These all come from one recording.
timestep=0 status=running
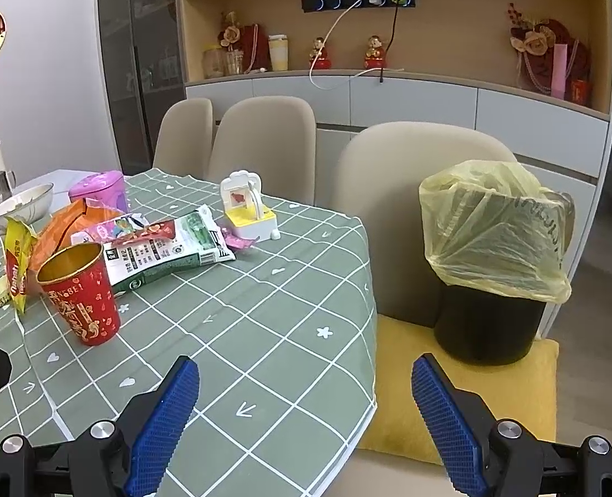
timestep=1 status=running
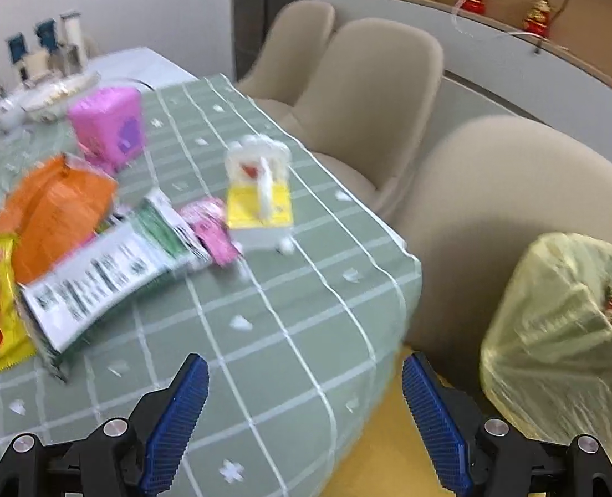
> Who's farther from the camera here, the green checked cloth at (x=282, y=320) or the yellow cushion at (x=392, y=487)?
the yellow cushion
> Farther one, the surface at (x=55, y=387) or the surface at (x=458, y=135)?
the surface at (x=458, y=135)
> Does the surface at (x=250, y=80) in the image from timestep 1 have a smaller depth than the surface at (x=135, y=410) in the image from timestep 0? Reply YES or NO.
NO
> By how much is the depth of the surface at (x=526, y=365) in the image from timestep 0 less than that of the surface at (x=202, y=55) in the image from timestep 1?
1385 millimetres
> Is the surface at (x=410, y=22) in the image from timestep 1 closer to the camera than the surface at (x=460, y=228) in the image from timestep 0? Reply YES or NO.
NO
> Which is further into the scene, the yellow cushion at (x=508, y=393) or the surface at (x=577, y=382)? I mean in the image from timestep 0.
the surface at (x=577, y=382)
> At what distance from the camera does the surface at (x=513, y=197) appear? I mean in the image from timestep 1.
327 millimetres
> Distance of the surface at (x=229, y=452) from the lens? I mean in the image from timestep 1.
179 millimetres
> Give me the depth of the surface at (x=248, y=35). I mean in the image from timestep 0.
1396 millimetres
